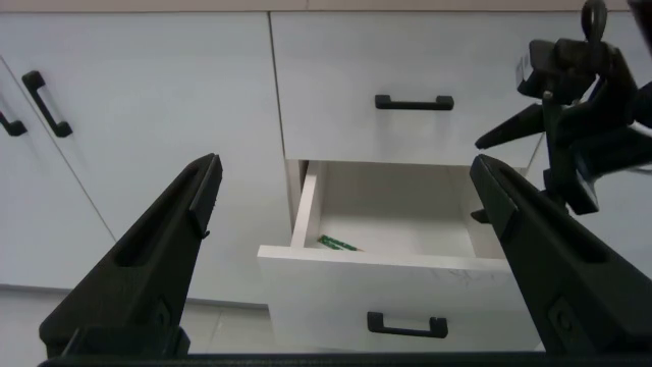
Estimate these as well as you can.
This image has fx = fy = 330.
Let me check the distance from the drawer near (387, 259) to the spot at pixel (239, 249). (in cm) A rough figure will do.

38 cm

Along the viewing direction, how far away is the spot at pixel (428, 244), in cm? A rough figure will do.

63 cm

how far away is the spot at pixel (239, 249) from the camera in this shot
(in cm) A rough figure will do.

68 cm

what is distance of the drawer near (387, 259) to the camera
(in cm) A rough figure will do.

39 cm

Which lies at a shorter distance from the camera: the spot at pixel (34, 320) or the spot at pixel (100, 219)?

The spot at pixel (100, 219)

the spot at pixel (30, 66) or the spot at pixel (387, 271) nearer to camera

The spot at pixel (387, 271)

